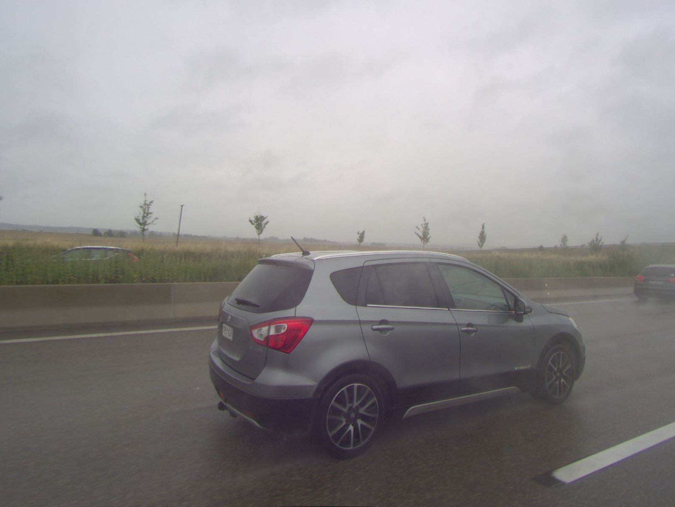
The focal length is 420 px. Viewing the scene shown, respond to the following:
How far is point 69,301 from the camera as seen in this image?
8.41 m

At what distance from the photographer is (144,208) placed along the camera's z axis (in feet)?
104

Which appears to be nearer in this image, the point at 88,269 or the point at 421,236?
the point at 88,269

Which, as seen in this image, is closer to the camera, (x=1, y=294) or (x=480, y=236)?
(x=1, y=294)

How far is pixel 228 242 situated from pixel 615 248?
25.7 m

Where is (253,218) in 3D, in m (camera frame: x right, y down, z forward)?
(-7.48, -3.00, 36.48)

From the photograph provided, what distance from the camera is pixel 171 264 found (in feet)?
33.6

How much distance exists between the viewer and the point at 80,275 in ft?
29.4

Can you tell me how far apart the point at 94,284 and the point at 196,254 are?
257 centimetres

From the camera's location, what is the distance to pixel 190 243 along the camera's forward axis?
3107cm

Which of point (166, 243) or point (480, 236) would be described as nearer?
point (166, 243)

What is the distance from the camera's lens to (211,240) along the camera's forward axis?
33216 millimetres

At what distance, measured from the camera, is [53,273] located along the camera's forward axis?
873 centimetres

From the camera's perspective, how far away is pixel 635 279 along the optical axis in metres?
15.0

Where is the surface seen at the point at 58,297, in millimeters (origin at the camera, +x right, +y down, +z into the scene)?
(-5682, 853, 8321)

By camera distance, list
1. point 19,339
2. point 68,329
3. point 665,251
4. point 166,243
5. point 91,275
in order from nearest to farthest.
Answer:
point 68,329, point 19,339, point 91,275, point 665,251, point 166,243

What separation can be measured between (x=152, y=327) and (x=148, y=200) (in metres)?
32.6

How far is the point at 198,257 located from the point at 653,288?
15.1 m

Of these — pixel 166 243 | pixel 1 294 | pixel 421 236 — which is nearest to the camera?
pixel 1 294

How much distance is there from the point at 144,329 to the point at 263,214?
3541 cm

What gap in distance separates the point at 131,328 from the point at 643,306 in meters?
17.4

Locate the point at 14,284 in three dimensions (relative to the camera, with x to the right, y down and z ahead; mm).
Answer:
(-6316, 577, 7972)

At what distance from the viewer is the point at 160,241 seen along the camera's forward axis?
3048 cm
